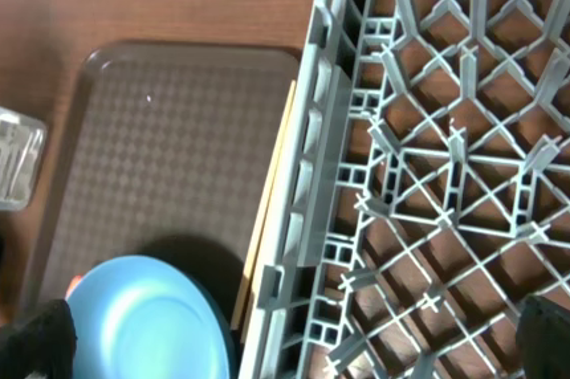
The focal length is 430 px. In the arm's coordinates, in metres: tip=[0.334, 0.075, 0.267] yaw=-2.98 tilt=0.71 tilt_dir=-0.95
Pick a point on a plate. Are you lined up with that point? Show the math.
Plate: pixel (154, 343)
Where the gripper would land if lowered straight down: (422, 284)
Offset right in the picture ≈ -0.257 m
Offset up in the picture ≈ -0.061 m
Picture right, in the arm's axes = (cos(yaw), sin(yaw)) = (cos(-2.98), sin(-2.98)) = (-0.987, -0.161)
Picture up, in the arm's axes = (-sin(yaw), cos(yaw)) = (0.161, -0.987)
Move = offset right × picture right + offset up × picture up = -0.257 × (-0.987, -0.161) + (-0.061) × (0.161, -0.987) = (0.244, 0.102) m
New position = tip + move = (0.334, 0.075) + (0.244, 0.102) = (0.578, 0.177) m
Distance to move = √(0.244² + 0.102²) = 0.264 m
Lined up (within 0.02 m)? 0.264 ≥ 0.02, so no
